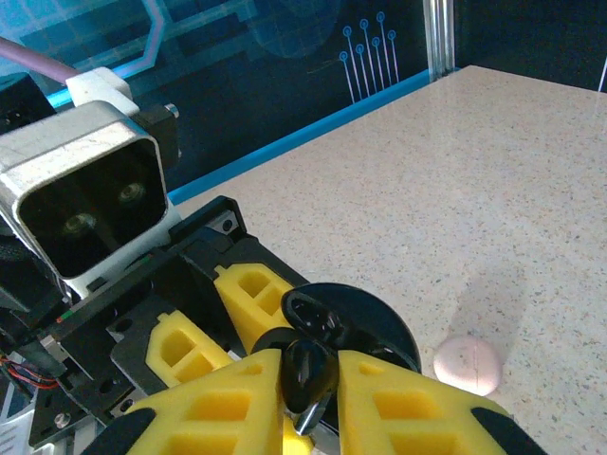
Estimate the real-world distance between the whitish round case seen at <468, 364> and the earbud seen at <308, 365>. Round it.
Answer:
approx. 24 centimeters
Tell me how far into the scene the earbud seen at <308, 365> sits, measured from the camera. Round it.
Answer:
approx. 8 centimeters
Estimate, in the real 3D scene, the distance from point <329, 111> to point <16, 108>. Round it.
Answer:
approx. 66 centimeters
